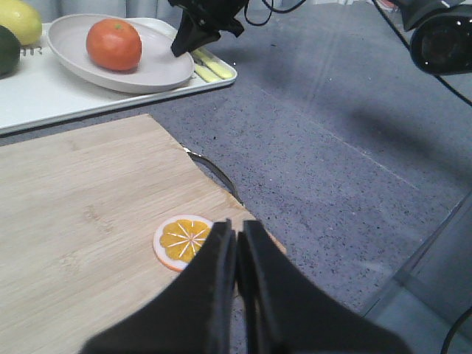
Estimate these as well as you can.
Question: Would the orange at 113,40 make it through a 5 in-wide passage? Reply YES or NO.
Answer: YES

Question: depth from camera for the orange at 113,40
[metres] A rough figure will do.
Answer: ~0.48 m

